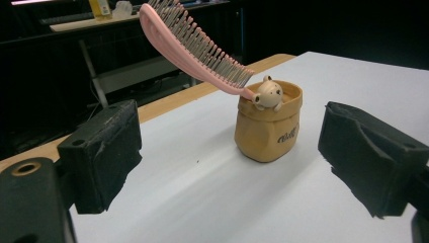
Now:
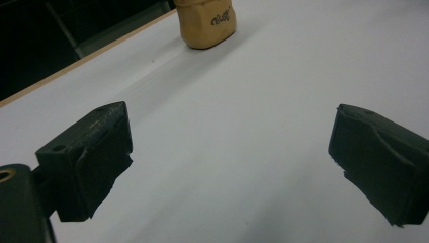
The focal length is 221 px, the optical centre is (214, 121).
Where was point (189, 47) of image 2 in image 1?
[242, 153]
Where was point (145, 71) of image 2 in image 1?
[189, 176]
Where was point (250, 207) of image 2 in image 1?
out of view
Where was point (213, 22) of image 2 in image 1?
[280, 140]
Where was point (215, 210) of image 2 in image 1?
out of view
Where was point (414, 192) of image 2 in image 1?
on the gripper
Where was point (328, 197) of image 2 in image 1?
out of view
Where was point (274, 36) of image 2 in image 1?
hidden
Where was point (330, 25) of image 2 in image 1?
hidden
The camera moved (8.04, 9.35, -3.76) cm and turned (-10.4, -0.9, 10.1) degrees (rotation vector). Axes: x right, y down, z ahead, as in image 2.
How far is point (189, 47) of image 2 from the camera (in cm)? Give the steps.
In image 1: (242, 153)
Lens distortion: small
Without the rotation = (242, 153) rotated by (10.4, 0.9, -10.1) degrees = (247, 107)
Parallax in y = 107 - 47 = 60 px
Pixels from centre = 107 - 121 = -14 px
Depth = (focal length * move down - pixels from centre * move ahead) / parallax = (221 * 9.35 - (-14) * (-3.76)) / 60 = (2066.35 - 52.64) / 60 = 2013.71 / 60 = 33.6 cm
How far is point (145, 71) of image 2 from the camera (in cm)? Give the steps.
In image 1: (189, 176)
Lens distortion: small
Without the rotation = (189, 176) rotated by (10.4, 0.9, -10.1) degrees = (199, 138)
Parallax in y = 138 - 71 = 67 px
Pixels from centre = 138 - 121 = 17 px
Depth = (focal length * move down - pixels from centre * move ahead) / parallax = (221 * 9.35 - 17 * (-3.76)) / 67 = (2066.35 - (-63.92)) / 67 = 2130.27 / 67 = 31.8 cm
